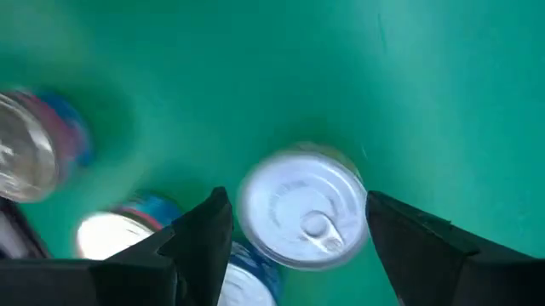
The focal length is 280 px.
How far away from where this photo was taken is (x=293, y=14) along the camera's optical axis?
17.5 cm

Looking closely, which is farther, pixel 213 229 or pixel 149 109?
pixel 149 109

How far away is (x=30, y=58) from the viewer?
0.23m

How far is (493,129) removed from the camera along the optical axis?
17.1cm

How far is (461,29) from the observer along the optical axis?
15.9cm

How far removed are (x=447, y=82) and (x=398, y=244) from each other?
13.1 centimetres

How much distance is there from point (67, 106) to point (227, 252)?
8.33 inches

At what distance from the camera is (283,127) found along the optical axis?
0.20 meters

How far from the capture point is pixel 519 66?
15.8 cm

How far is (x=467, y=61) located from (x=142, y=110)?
228mm

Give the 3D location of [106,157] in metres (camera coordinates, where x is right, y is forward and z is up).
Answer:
(-0.150, 0.242, -0.002)

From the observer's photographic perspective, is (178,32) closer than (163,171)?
Yes

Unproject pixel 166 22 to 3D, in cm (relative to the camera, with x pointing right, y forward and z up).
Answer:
(-7.8, 19.3, 9.3)

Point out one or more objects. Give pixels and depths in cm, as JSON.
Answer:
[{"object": "silver-topped tin", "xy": [303, 216], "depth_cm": 17.7}]

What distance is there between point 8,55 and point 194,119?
171 millimetres

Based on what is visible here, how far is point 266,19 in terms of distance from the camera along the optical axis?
17.9 centimetres

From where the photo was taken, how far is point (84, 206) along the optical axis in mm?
268

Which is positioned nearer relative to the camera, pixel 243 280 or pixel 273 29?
pixel 273 29
